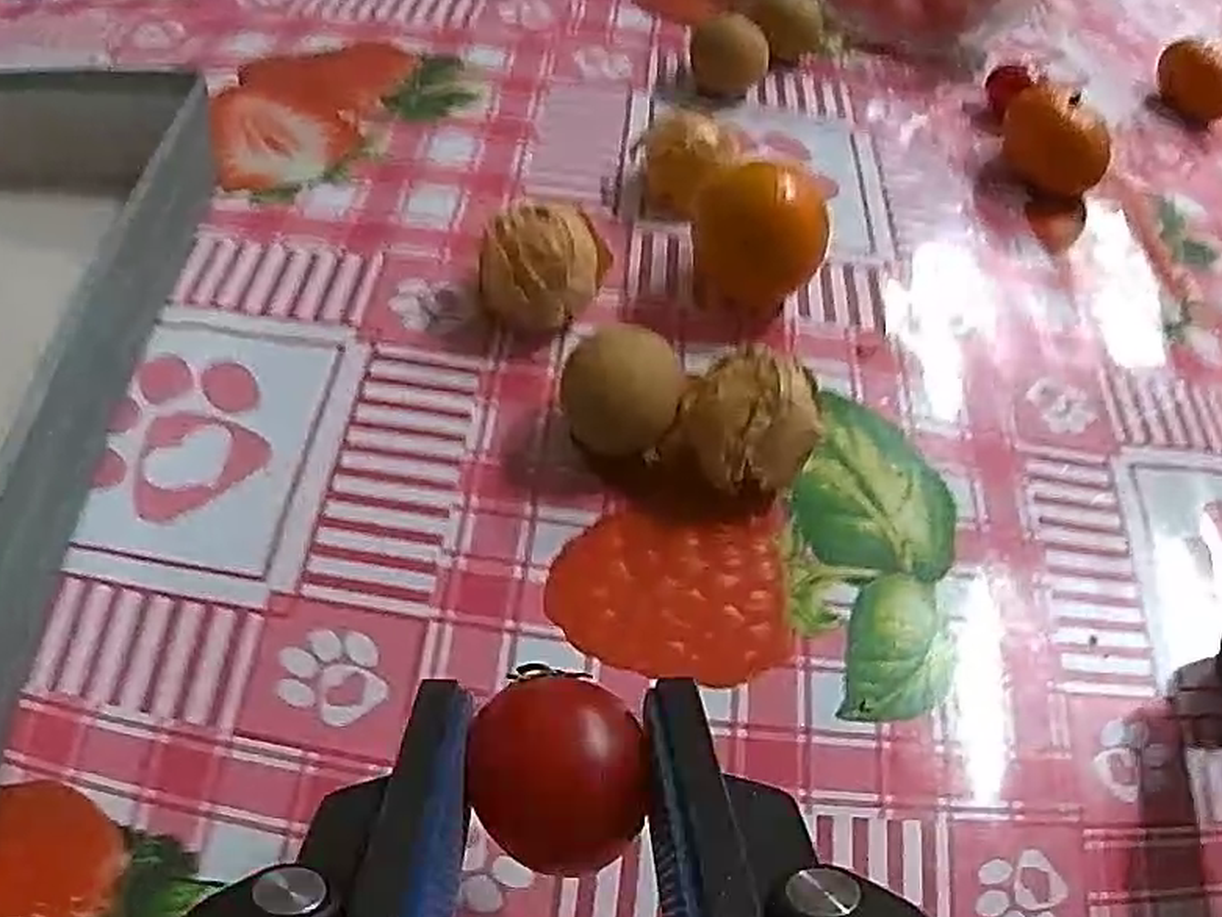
[request] Which way would a fan aimed from the orange seen at (762,212) at the red cherry tomato seen at (553,762) push the air, left or right as seen by the camera?
1: right
2: left
[reply] 2: left
[request] If a horizontal line swept up the image from its bottom edge, which would it touch first, the red cherry tomato seen at (553,762) or the orange seen at (762,212)?
1: the red cherry tomato
2: the orange
[reply] 1: the red cherry tomato
[request] If you set aside whichever of the red cherry tomato seen at (553,762) and the orange seen at (762,212) is farther from the camera, is the red cherry tomato seen at (553,762) what remains?
1: no
2: yes
[reply] 2: yes
[request] Someone says the orange seen at (762,212) is farther from the camera than the red cherry tomato seen at (553,762). Are they right?
1: no
2: yes
[reply] 2: yes
[request] Would the claim 'the orange seen at (762,212) sits to the left of the red cherry tomato seen at (553,762) from the camera's view' be a mistake?
1: no
2: yes
[reply] 2: yes
